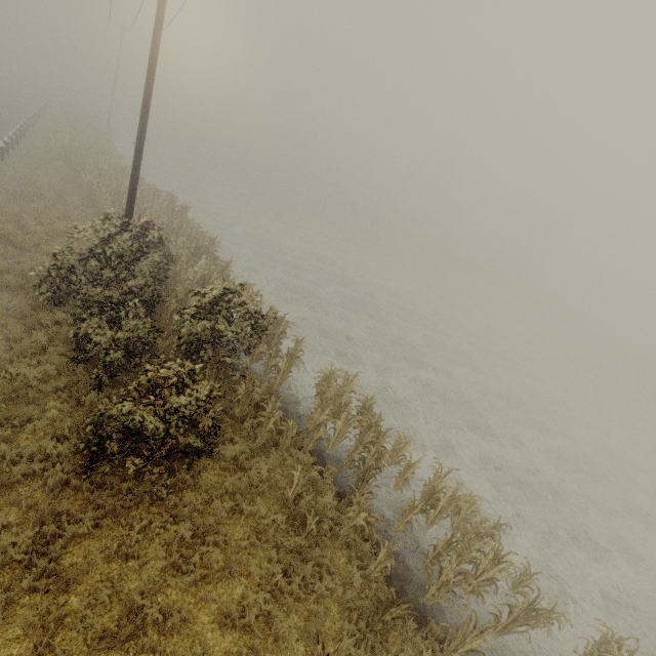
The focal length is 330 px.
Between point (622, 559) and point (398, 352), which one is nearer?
point (622, 559)

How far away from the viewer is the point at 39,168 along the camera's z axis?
22.8 m

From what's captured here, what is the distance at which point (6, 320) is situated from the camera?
10180 millimetres

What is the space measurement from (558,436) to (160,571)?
19.9 meters

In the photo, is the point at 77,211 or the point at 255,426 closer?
the point at 255,426

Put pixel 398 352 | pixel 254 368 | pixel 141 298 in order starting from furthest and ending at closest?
1. pixel 398 352
2. pixel 254 368
3. pixel 141 298

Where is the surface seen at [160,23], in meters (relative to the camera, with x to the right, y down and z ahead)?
(-4.91, -8.93, 9.60)

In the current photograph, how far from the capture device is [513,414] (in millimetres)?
18344

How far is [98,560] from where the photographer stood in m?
5.76

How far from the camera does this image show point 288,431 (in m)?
9.64

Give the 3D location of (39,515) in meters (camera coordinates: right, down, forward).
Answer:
(-5.68, 3.68, 6.45)

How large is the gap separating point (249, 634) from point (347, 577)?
235cm

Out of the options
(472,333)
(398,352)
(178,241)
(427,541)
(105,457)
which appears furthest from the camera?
(472,333)

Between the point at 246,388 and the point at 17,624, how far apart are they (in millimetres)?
6012

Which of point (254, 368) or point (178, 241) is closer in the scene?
point (254, 368)

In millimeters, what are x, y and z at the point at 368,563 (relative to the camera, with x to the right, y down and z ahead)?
(959, 5569, 7766)

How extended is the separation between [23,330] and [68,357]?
1.83 meters

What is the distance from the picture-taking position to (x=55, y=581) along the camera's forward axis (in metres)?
5.70

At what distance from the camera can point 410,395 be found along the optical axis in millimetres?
15977

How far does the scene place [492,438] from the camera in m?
15.4

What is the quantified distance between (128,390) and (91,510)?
2.47 m
